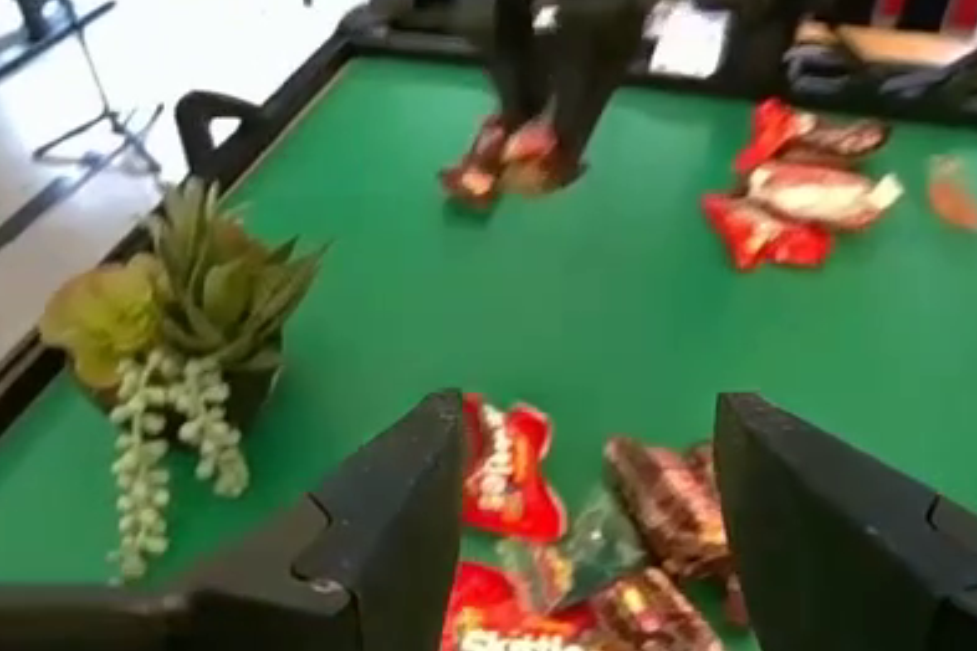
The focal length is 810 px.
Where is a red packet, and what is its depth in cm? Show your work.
Pixel: (513, 508)
Opposite edges: (514, 534), (518, 405)
Apparent span = sqrt((518 - 514)^2 + (534 - 405)^2) = 129 px
Real span: about 5.9 cm
Distance from the camera = focal length * real span / apparent span = 810 * 5.9 / 129 = 37.0 cm
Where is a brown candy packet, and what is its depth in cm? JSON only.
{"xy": [650, 610], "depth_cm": 30.9}
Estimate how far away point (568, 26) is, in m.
0.347
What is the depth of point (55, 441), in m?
0.412
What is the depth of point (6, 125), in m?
2.392
